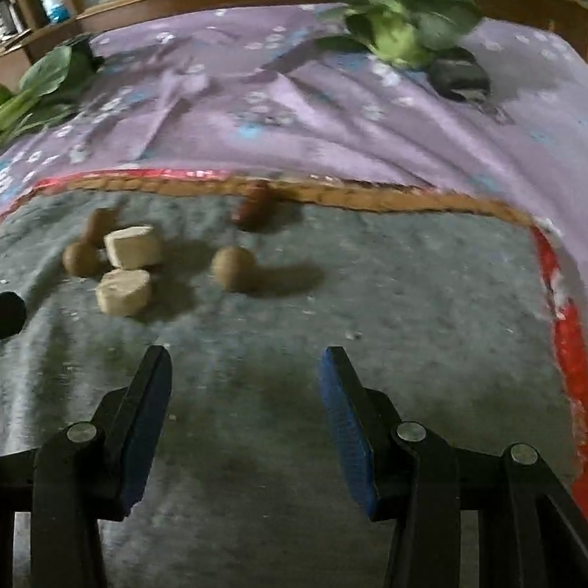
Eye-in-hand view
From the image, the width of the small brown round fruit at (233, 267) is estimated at 2 cm.
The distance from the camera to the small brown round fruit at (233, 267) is 19 cm.
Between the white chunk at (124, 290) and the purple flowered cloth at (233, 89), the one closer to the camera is the white chunk.
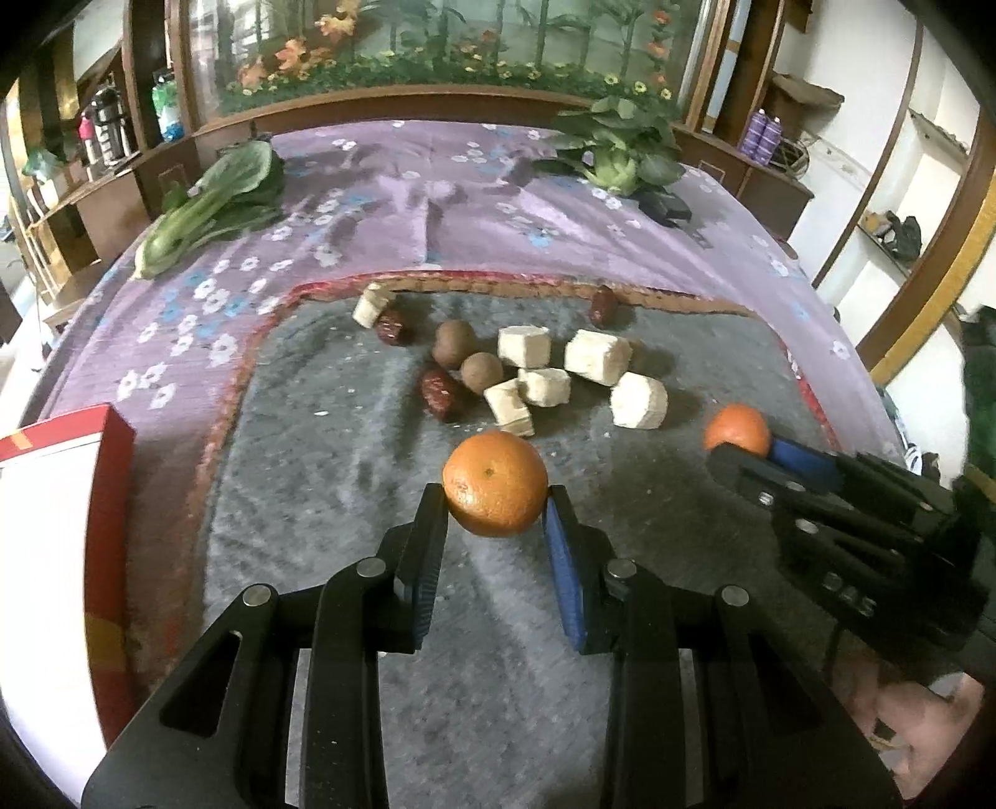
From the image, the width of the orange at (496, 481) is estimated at 3 cm.
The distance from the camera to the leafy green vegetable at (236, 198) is 29 cm.
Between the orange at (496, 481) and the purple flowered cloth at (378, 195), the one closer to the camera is the orange.
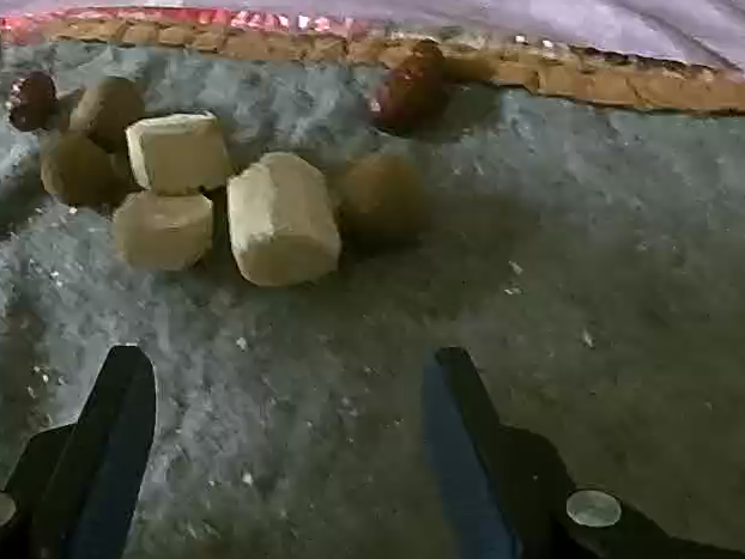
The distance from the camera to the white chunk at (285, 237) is 18 cm.
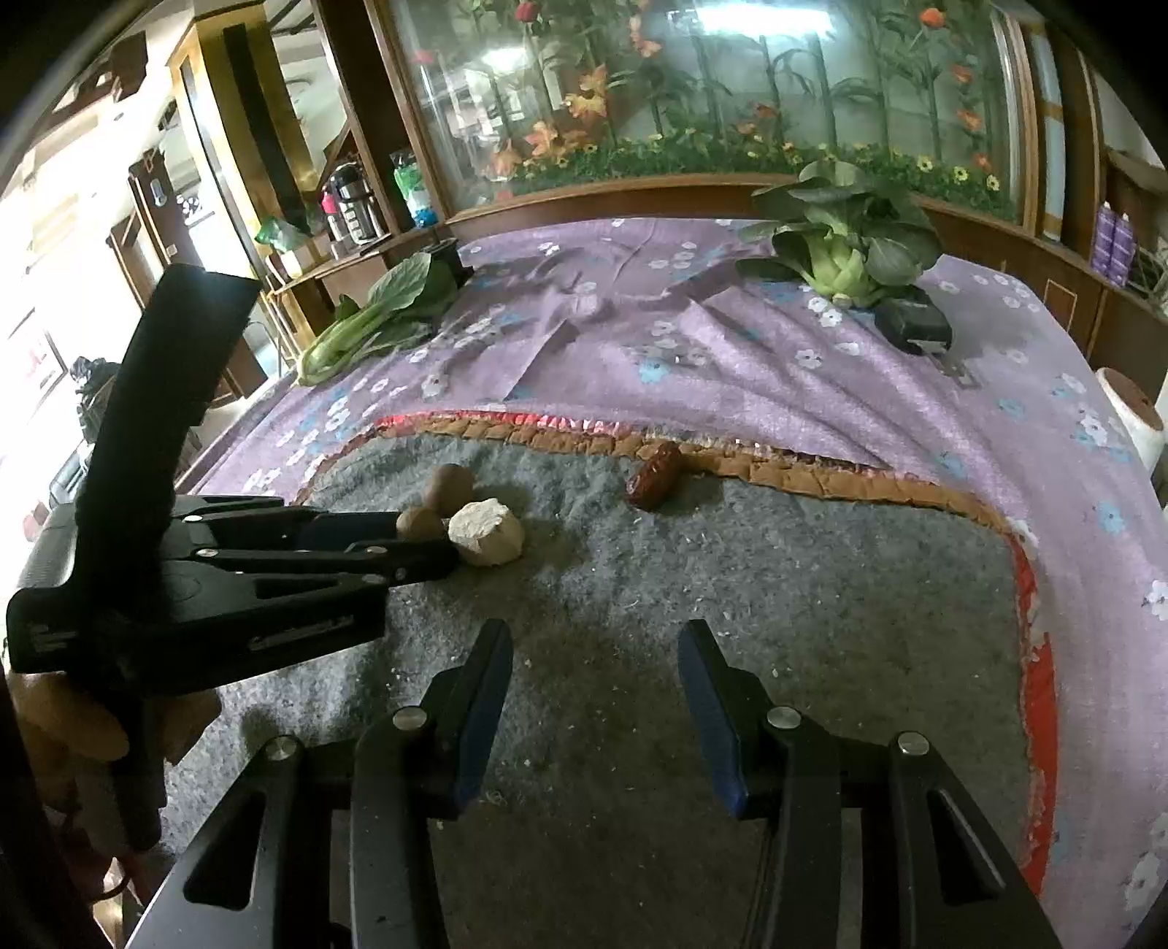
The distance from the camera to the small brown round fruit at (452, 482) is 20 cm.
